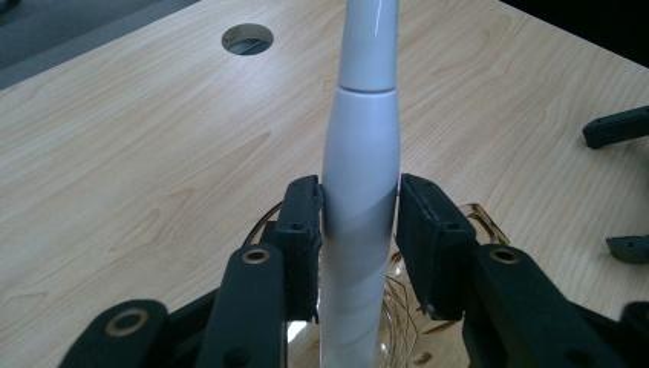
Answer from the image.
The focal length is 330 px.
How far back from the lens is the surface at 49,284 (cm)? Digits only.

19.2

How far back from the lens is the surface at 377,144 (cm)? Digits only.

8.5

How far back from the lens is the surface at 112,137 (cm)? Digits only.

25.0

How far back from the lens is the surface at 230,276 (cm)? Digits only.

6.5

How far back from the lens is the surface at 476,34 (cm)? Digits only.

33.6

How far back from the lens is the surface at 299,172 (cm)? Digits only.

24.0

